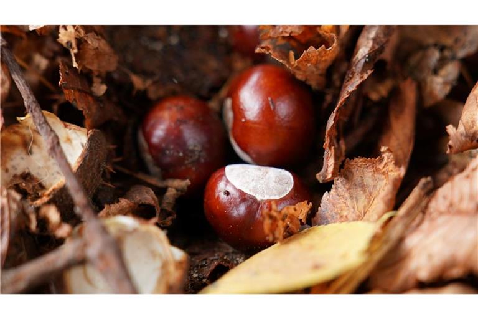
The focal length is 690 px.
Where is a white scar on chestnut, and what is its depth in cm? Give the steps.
Pixel: (260, 180)
Edges: (225, 173), (292, 187)
Apparent size = √((292 − 225)² + (187 − 173)²) = 68 px
True size ≈ 2.1 cm
Distance = focal length × true size ÷ apparent size = 690 × 2.1 ÷ 68 = 21.3 cm
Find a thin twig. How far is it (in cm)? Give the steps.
Pixel: (155, 180)
Edges: (113, 167), (187, 187)
Apparent size = √((187 − 113)² + (187 − 167)²) = 77 px
True size ≈ 2.5 cm
Distance = focal length × true size ÷ apparent size = 690 × 2.5 ÷ 77 = 22.4 cm
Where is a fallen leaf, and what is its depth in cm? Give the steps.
Pixel: (300, 260)
Edges: (201, 292), (376, 230)
Apparent size = √((376 − 201)² + (292 − 230)²) = 186 px
True size ≈ 4.8 cm
Distance = focal length × true size ÷ apparent size = 690 × 4.8 ÷ 186 = 17.8 cm
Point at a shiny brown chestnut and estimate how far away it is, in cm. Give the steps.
Pixel: (248, 201)
Edges: (209, 222), (295, 175)
Apparent size = √((295 − 209)² + (222 − 175)²) = 98 px
True size ≈ 3.0 cm
Distance = focal length × true size ÷ apparent size = 690 × 3.0 ÷ 98 = 21.1 cm
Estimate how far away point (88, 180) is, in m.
0.201
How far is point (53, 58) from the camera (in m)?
0.230
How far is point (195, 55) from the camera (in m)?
0.265
